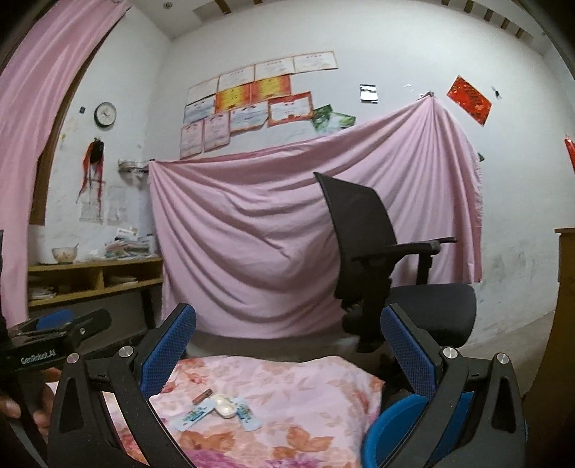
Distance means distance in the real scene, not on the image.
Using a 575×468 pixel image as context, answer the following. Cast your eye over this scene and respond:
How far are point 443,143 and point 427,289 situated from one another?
80.6 cm

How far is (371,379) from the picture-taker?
1.100 ft

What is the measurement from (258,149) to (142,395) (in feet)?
4.239

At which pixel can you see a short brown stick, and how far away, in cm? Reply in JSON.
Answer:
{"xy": [201, 396], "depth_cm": 27.2}

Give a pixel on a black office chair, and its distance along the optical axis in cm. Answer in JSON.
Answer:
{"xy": [437, 306], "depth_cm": 54.0}

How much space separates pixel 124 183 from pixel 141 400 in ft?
5.694

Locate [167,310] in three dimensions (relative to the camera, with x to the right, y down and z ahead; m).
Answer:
(-0.732, 0.433, 1.185)

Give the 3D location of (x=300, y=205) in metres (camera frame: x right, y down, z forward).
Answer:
(0.076, -0.171, 1.076)

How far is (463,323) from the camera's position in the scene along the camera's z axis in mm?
395

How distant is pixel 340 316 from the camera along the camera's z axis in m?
1.006

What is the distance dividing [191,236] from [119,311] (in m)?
0.773

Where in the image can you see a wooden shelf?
[93,277]

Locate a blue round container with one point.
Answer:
(403, 428)

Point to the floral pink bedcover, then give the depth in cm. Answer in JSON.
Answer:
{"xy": [309, 396], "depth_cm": 25.8}

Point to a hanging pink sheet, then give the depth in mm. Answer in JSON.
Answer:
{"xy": [288, 234], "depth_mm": 1088}

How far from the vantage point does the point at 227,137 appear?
1250 mm

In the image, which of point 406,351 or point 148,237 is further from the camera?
point 148,237

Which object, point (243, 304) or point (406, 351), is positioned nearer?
point (406, 351)

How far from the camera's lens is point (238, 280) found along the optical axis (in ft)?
3.724

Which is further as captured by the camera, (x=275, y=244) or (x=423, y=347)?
(x=275, y=244)

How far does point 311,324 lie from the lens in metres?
1.046

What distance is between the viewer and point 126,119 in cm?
120.7

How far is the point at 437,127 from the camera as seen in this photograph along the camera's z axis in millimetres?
908
